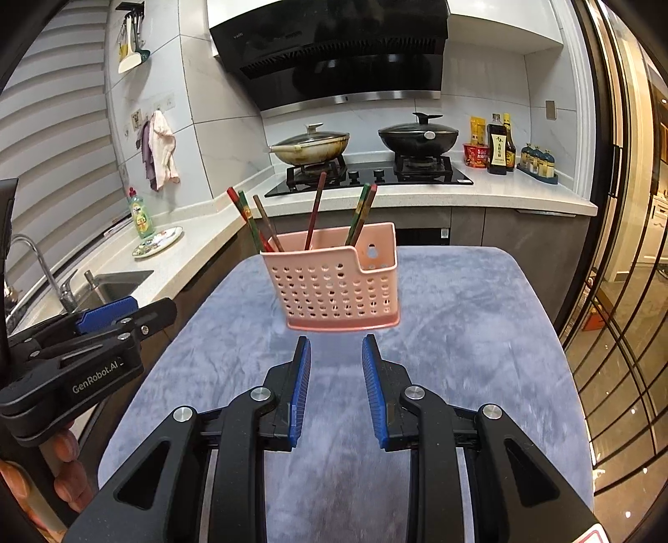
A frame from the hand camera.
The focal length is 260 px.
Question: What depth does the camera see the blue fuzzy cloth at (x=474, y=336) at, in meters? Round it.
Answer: It's about 0.34 meters away.

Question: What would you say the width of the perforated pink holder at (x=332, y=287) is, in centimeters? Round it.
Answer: Something like 18 centimeters.

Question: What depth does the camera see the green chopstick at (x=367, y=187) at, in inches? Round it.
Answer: Roughly 11 inches.

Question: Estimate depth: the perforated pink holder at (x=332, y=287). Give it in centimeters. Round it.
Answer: It's 36 centimeters away.

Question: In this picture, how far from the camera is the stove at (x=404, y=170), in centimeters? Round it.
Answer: 92 centimeters.

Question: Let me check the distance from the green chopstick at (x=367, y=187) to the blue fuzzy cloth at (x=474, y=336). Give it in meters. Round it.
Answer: roughly 0.26 meters

